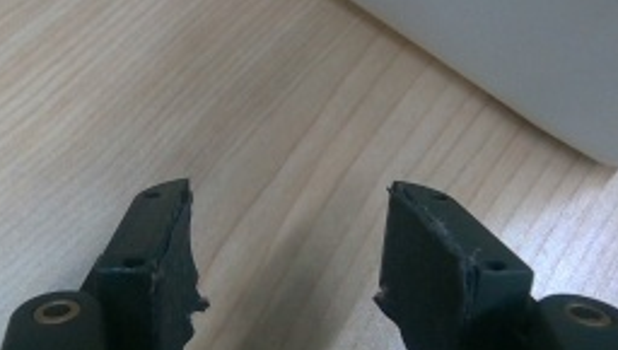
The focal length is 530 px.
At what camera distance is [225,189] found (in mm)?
135

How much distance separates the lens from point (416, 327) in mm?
89

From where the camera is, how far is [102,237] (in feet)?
0.41

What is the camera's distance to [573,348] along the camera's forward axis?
0.211 feet

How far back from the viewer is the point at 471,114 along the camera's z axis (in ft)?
0.50

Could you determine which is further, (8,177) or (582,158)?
(582,158)

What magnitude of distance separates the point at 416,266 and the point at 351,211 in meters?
0.05

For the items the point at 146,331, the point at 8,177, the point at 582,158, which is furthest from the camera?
the point at 582,158

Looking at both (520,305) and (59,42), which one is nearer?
(520,305)

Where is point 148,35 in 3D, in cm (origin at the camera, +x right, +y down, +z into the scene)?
(-4.7, -4.1, 15.0)

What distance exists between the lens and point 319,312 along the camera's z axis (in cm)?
12.6

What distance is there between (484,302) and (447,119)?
0.09m

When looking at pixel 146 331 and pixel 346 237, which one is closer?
pixel 146 331

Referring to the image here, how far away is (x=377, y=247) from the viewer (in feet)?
0.44

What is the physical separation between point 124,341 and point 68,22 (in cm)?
11.3

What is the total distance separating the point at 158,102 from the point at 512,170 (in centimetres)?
9.7

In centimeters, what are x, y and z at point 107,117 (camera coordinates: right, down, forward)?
(-5.5, -1.6, 13.9)

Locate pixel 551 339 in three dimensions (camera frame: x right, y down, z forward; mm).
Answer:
(29, 20, 67)

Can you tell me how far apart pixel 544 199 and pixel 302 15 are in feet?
0.28

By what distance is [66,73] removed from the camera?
142mm

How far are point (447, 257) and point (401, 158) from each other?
6.8 centimetres

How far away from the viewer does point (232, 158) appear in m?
0.14

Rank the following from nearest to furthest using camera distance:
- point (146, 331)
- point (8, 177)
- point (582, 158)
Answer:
1. point (146, 331)
2. point (8, 177)
3. point (582, 158)
